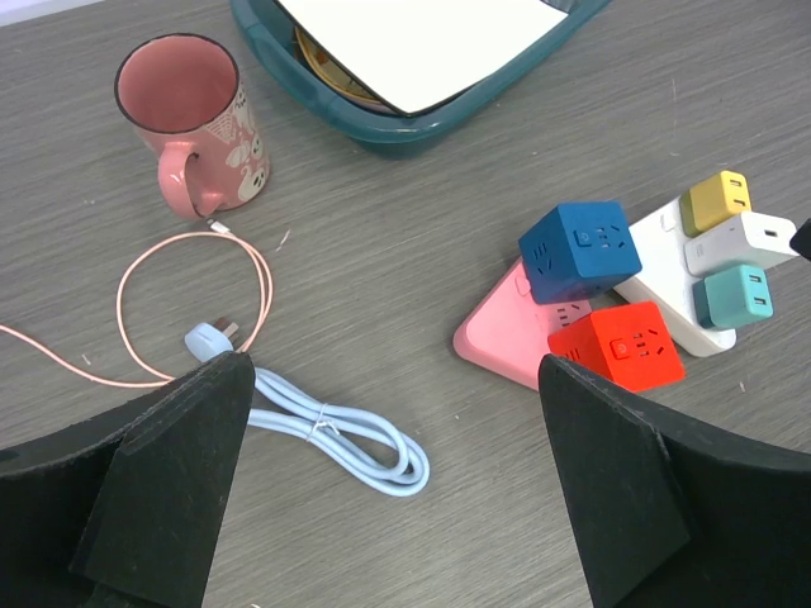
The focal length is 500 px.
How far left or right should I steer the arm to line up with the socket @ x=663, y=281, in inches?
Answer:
Probably 8.4 inches to the right.
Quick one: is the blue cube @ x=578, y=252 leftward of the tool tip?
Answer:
no
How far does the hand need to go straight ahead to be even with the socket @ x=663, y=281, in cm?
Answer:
19.1 centimeters in the pointing direction.
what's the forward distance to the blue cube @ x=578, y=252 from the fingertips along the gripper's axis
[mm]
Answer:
Something like 169 millimeters.
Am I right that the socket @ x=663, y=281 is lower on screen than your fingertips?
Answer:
No.
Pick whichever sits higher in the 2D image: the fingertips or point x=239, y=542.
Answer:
The fingertips are higher in the 2D image.
